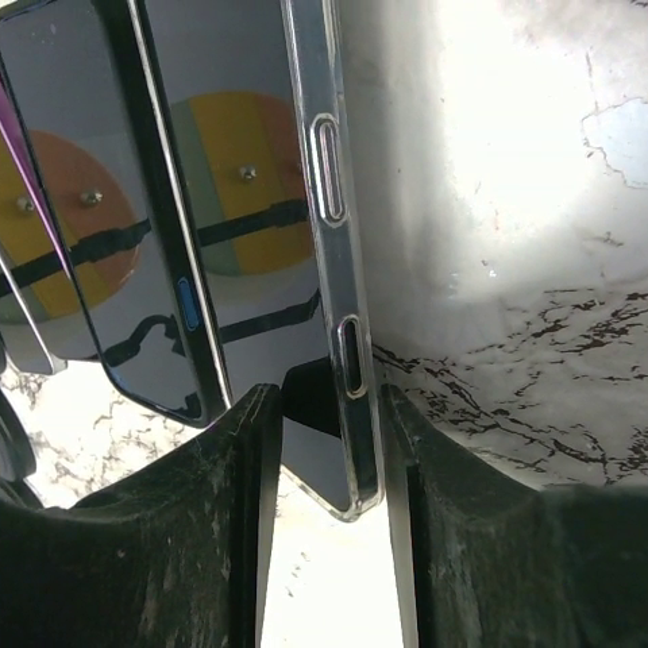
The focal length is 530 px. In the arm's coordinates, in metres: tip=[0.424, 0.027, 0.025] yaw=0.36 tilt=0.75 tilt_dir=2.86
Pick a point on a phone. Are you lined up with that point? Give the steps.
Phone: at (69, 61)
Going straight down, the gripper lands at: (330, 397)
Error right in the picture ≈ -0.097 m
Error up in the picture ≈ 0.088 m
Picture right, in the arm's axes = (cos(yaw), sin(yaw)) = (cos(0.36), sin(0.36)) = (0.936, 0.352)
Picture up, in the arm's axes = (-sin(yaw), cos(yaw)) = (-0.352, 0.936)
Move = error right * picture right + error up * picture up = -0.097 * (0.936, 0.352) + 0.088 * (-0.352, 0.936) = (-0.122, 0.048) m
Goal = tip + move = (0.424, 0.027) + (-0.122, 0.048) = (0.302, 0.075) m
Length of the move = sqrt((-0.122)^2 + 0.048^2) = 0.131 m
Lined up (within 0.02 m)? 0.131 >= 0.02, so no
